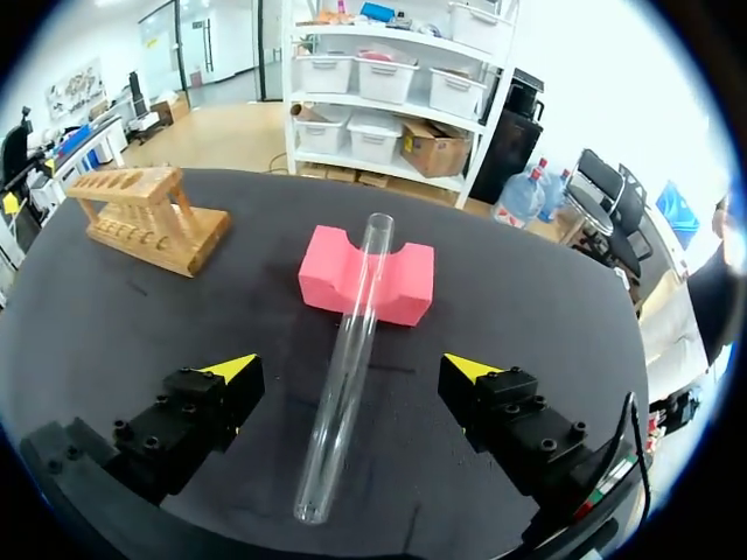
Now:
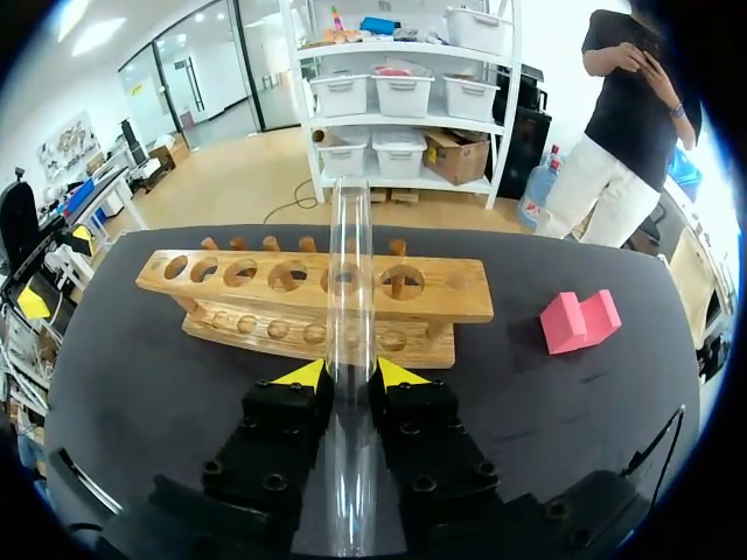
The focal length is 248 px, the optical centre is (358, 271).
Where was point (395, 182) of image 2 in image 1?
[365, 165]
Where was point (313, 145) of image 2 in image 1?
[291, 118]
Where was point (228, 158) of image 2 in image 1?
[223, 121]
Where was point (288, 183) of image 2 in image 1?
[269, 153]
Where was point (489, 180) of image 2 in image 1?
[464, 178]
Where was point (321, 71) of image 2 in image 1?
[318, 50]
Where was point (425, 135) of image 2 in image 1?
[403, 124]
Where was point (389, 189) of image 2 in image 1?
[358, 171]
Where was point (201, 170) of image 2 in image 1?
[196, 130]
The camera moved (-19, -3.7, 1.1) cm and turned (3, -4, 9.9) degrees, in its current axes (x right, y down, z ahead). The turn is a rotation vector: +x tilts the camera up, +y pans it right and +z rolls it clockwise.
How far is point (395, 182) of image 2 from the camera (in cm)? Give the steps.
Match in image 1: (365, 165)
Lens distortion: too large to triangulate
Depth ≈ 140.9 cm
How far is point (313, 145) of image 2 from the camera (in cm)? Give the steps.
Match in image 1: (291, 118)
Lens distortion: too large to triangulate
Depth ≈ 125.3 cm
